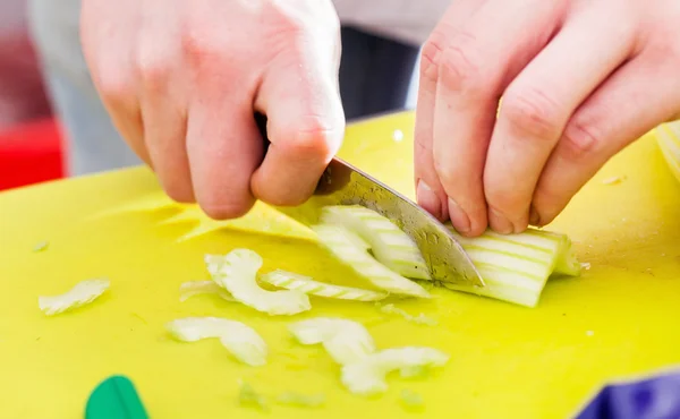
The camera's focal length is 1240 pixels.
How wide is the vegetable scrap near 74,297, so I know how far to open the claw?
0.7cm.
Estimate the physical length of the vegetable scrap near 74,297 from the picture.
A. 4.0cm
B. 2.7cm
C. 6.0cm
B.
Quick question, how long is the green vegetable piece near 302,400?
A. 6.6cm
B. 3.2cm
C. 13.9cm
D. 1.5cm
D.
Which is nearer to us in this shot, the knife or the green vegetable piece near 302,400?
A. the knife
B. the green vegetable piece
B.
